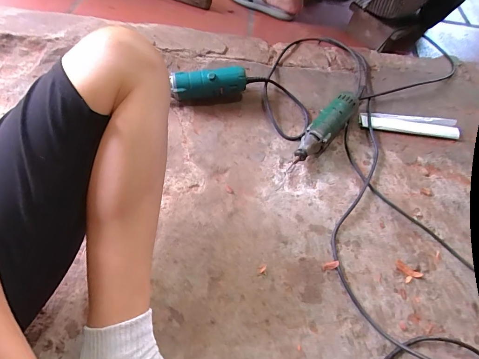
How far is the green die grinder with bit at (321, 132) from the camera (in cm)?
62.6
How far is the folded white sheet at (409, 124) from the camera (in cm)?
66.2
